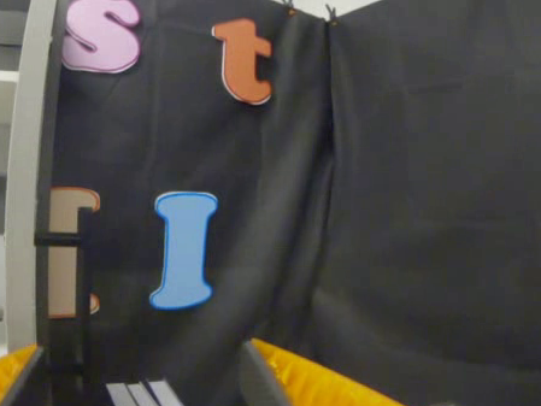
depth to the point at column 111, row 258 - 31 inches.
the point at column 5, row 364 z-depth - 4 inches.
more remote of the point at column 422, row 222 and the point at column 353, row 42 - The point at column 353, row 42.
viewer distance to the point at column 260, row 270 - 38 inches.
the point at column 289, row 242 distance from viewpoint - 40 inches.
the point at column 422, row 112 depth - 34 inches.
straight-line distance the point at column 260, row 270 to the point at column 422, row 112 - 23 inches.
